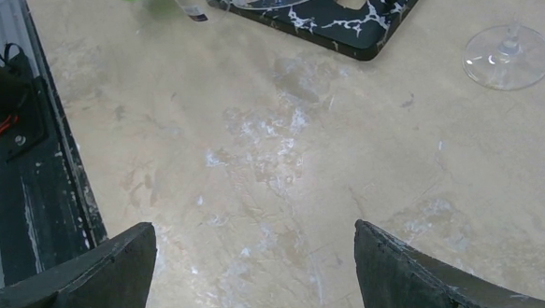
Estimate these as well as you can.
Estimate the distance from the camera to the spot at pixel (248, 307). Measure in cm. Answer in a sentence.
That's 35.5 centimetres.
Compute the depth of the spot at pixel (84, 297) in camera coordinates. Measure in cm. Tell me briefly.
Close to 8.5 centimetres.
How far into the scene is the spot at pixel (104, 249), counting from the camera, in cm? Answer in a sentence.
The depth is 10.8 centimetres.
